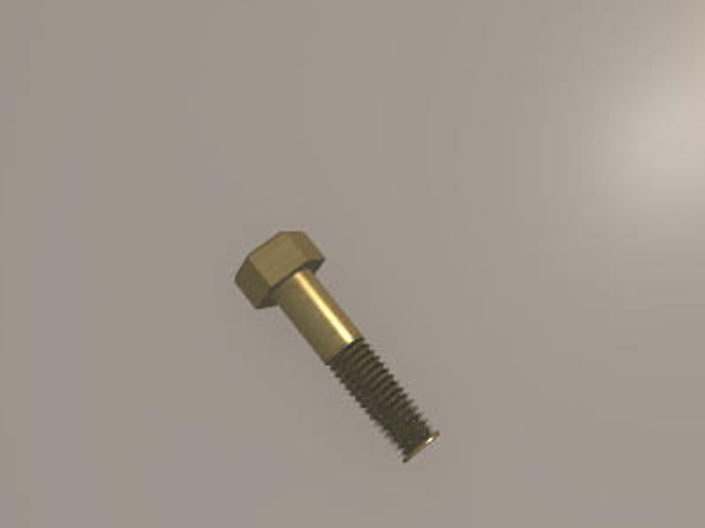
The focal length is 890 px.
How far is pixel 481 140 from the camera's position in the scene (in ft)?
0.67

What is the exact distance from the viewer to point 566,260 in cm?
19.6

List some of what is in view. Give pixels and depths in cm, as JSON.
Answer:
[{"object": "bolt", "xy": [331, 334], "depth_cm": 17.8}]

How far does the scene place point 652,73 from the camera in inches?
8.29

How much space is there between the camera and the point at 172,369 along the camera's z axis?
188mm

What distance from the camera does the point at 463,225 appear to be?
0.20 metres

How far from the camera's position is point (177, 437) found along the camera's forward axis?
0.18 meters

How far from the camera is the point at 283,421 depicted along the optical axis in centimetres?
18.5

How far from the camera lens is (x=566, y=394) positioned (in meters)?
0.19
